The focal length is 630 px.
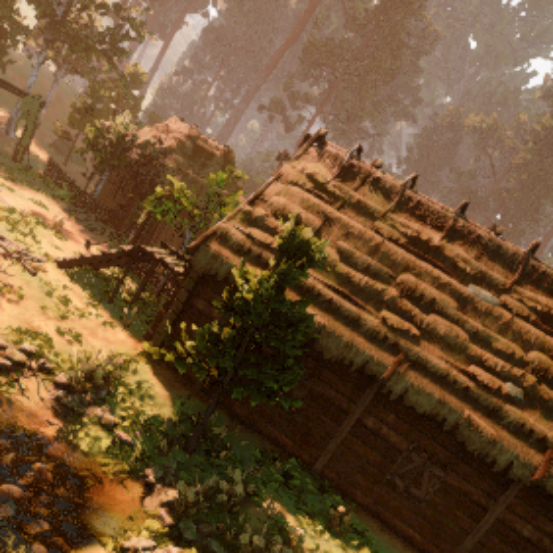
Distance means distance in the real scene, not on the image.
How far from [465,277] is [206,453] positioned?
8.72 meters

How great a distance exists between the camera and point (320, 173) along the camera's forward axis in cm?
1982

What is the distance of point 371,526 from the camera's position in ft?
50.7

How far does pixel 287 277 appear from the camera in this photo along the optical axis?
548 inches

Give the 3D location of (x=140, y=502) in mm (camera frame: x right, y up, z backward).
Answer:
(-3009, -5001, -13061)

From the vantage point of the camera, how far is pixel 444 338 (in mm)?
16736

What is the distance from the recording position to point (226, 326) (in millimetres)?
17446

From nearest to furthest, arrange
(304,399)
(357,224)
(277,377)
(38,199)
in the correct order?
(277,377) → (304,399) → (357,224) → (38,199)

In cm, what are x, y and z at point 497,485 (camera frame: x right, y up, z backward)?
(526, -511, -1533)

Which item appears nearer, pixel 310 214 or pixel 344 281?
pixel 344 281

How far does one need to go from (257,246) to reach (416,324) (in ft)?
15.4

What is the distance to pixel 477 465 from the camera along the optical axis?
1547 centimetres

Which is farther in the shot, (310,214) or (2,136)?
(2,136)

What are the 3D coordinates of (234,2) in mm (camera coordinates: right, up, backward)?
(-5065, 29307, -72447)

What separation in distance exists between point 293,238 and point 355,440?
5.69m

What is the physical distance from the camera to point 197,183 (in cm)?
3397

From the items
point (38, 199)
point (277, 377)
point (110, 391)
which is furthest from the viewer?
point (38, 199)

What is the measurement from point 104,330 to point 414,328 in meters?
8.75

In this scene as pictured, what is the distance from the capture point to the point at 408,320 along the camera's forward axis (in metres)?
16.9

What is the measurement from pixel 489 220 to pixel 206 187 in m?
47.0

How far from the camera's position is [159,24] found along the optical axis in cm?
8153

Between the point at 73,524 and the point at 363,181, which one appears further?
the point at 363,181

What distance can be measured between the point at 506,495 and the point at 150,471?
28.0 ft
